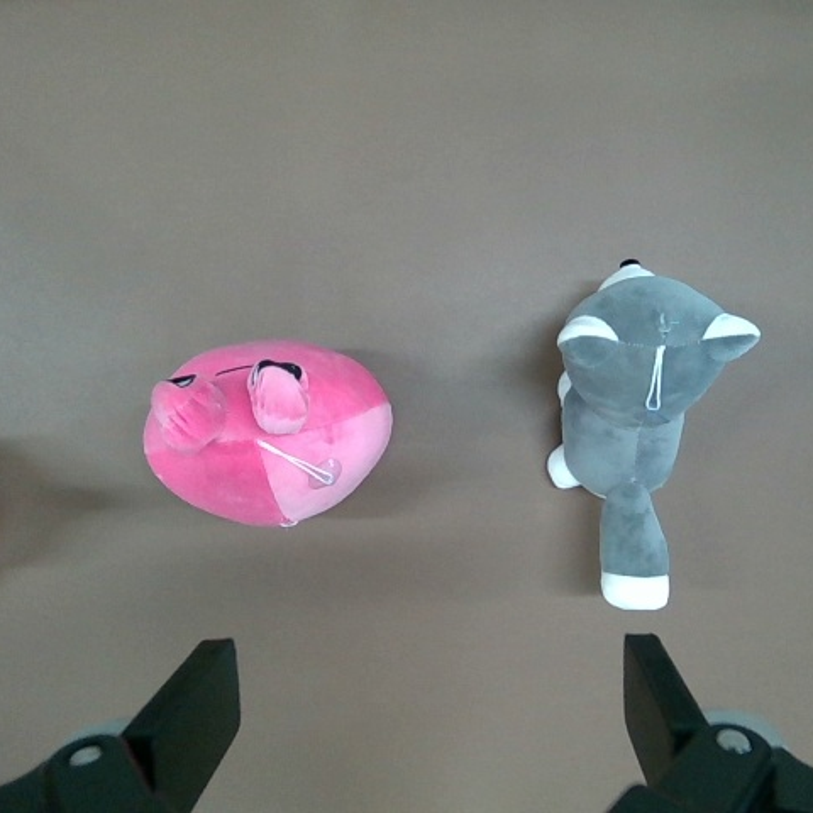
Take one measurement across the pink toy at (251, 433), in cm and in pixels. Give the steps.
Real span ≈ 17.8 cm
Edge pixels: (144, 433), (388, 433)
Span in pixels = 388 - 144 = 244 px
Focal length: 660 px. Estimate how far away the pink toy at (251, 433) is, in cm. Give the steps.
Distance from the camera = focal length × real span / span in pixels = 660 × 17.8 / 244 = 48.1 cm
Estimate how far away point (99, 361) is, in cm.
59.4
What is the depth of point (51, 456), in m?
0.60
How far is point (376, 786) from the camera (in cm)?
61.8
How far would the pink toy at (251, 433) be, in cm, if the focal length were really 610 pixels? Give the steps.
Distance from the camera = focal length × real span / span in pixels = 610 × 17.8 / 244 = 44.5 cm
